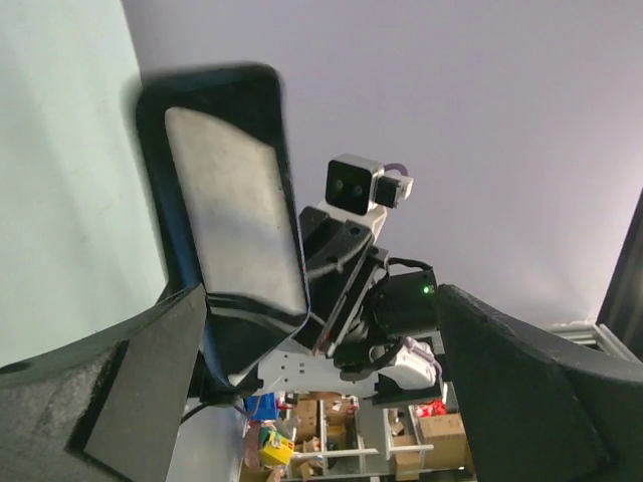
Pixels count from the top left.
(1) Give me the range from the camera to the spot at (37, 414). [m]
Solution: approximately 0.062 m
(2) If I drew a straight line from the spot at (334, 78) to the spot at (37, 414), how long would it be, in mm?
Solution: approximately 705 mm
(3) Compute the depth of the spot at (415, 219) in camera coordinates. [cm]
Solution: approximately 82.5 cm
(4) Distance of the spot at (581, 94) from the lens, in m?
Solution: approximately 0.716 m
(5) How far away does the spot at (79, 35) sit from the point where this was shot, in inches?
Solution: approximately 17.8 in
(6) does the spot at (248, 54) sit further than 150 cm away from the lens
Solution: nope
